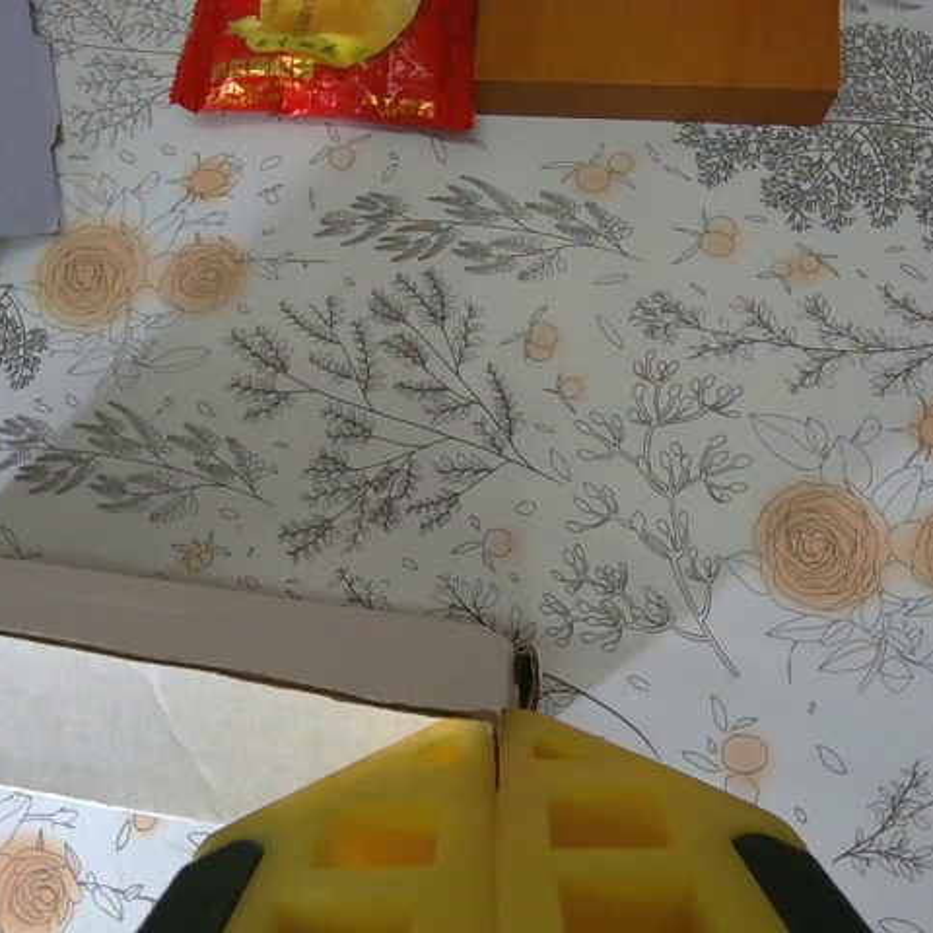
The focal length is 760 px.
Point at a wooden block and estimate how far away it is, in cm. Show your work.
Pixel: (628, 59)
Edges: (477, 62), (838, 62)
Size in the image = 838 - 477 = 361 px
Real size ~ 11.8 cm
Distance from the camera = focal length * real size / size in the image = 760 * 11.8 / 361 = 24.8 cm
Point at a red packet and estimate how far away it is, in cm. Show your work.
Pixel: (240, 67)
Edges: (179, 65), (473, 65)
Size in the image = 473 - 179 = 294 px
Real size ~ 10.5 cm
Distance from the camera = focal length * real size / size in the image = 760 * 10.5 / 294 = 27.1 cm
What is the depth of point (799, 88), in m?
0.244
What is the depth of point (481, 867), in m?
0.060
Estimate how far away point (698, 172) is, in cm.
25.9
